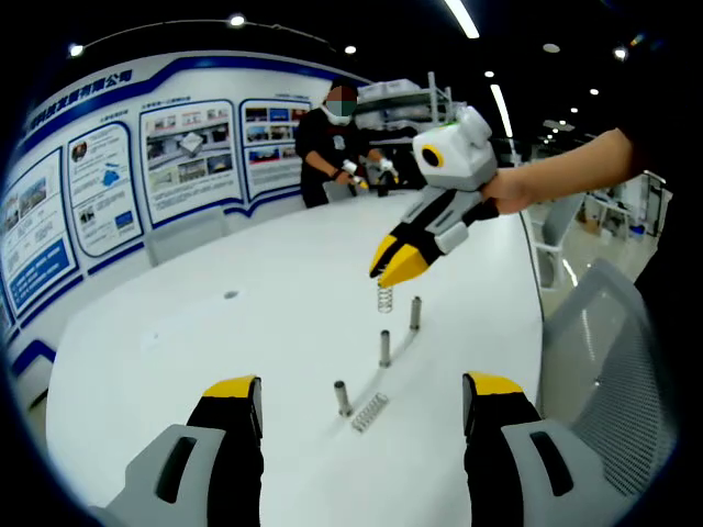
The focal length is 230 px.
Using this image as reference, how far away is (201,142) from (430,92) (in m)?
2.168

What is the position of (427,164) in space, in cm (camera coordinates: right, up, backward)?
(7.3, 11.0, -21.9)

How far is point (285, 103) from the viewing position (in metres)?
2.043

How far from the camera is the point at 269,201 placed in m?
2.310

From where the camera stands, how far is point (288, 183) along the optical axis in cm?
243.7

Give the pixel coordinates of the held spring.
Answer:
(385, 296)

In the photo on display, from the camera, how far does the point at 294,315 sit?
410 mm

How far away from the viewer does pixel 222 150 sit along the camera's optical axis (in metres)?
1.714

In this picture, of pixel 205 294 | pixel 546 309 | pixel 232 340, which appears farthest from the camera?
pixel 546 309

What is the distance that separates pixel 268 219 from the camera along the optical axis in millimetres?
2359

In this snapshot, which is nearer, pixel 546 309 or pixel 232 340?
pixel 232 340

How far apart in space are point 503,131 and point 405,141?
3455 millimetres

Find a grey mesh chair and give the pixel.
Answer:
(616, 361)

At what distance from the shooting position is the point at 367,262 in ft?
1.949

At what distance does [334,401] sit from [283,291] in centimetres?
29.7

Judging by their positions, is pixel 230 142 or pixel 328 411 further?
pixel 230 142

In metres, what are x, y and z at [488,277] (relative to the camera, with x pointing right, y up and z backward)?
(0.301, -0.018, -0.479)

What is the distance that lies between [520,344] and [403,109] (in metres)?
3.567

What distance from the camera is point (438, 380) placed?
0.262 meters
